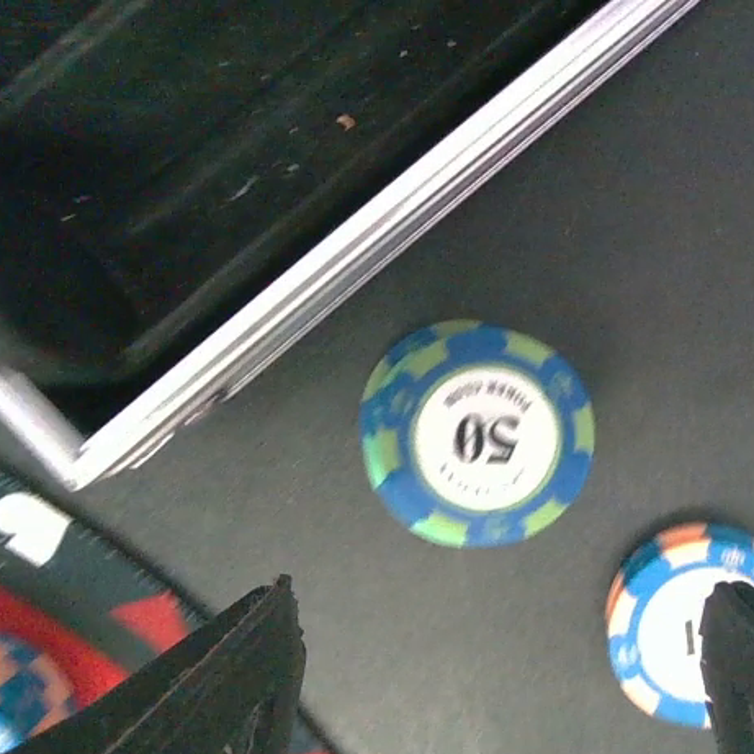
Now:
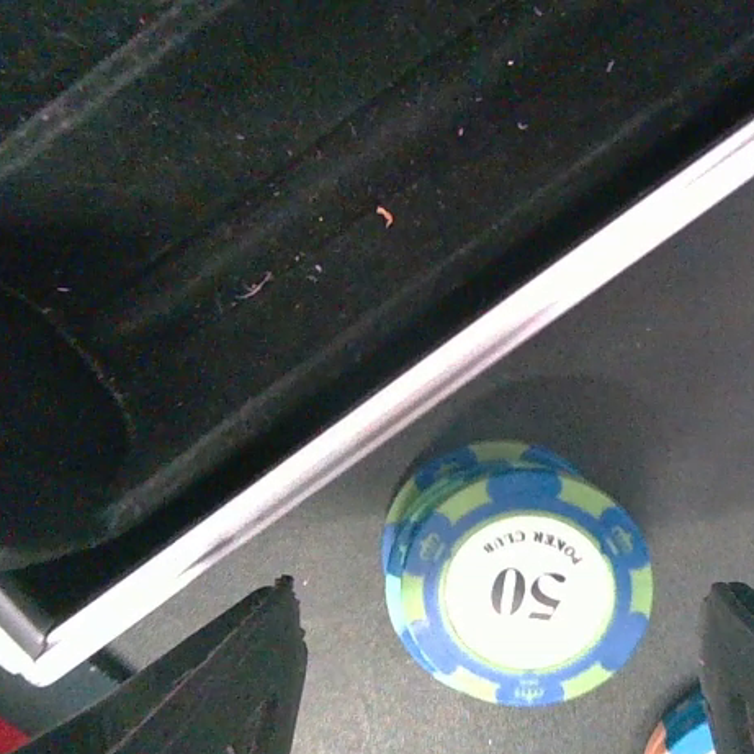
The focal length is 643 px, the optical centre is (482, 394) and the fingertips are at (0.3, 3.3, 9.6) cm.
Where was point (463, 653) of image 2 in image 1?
[435, 496]
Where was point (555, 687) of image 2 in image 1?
[517, 524]
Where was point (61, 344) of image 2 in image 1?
[80, 244]
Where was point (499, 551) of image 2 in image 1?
[460, 403]
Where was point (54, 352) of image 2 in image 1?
[75, 253]
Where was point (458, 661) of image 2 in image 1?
[431, 505]
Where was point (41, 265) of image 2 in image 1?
[63, 176]
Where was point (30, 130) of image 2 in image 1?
[56, 52]
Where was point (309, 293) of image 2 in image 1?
[285, 188]
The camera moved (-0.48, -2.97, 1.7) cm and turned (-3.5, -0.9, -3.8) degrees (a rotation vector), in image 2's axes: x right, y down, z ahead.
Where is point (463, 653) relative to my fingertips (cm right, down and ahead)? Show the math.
Match in image 1: (435, 496)
Lens distortion: small
With the camera's turn undone = (435, 496) rotated by (3.5, 0.9, 3.8) degrees = (440, 453)
Shift in y = 453 - 653 = -200 px
Pixels from centre = 453 - 394 = 59 px
Depth = (focal length · move down - pixels from centre · move ahead) / shift = (643 · (-2.97) - 59 · 1.7) / (-200) = (-1909.71 - 100.3) / (-200) = -2010.01 / (-200) = 10.1 cm
Right of the camera = (x - centre x) · depth / focal length = (463 - 482) · 10.1 / 643 = -0.3 cm
Down from the camera = (y - centre y) · depth / focal length = (653 - 394) · 10.1 / 643 = 4.1 cm
From the fingertips = (right, down, depth) - fingertips = (-0.3, 4.1, 10.1) - (0.3, 3.3, 9.6) = (-0.6, 0.8, 0.5) cm
Is that point where the fingertips would close? yes
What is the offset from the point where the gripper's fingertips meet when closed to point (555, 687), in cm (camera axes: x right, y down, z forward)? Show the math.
Match in image 1: (517, 524)
Lens distortion: small
With the camera's turn undone = (517, 524) rotated by (3.5, 0.9, 3.8) degrees = (519, 486)
Shift in y = 486 - 687 = -201 px
Pixels from centre = 486 - 394 = 92 px
Depth = (focal length · move down - pixels from centre · move ahead) / shift = (643 · (-2.97) - 92 · 1.7) / (-201) = (-1909.71 - 156.4) / (-201) = -2066.11 / (-201) = 10.3 cm
Right of the camera = (x - centre x) · depth / focal length = (555 - 482) · 10.3 / 643 = 1.2 cm
Down from the camera = (y - centre y) · depth / focal length = (687 - 394) · 10.3 / 643 = 4.7 cm
From the fingertips = (right, down, depth) - fingertips = (1.2, 4.7, 10.3) - (0.3, 3.3, 9.6) = (0.9, 1.4, 0.7) cm
Is that point where the fingertips would close? maybe
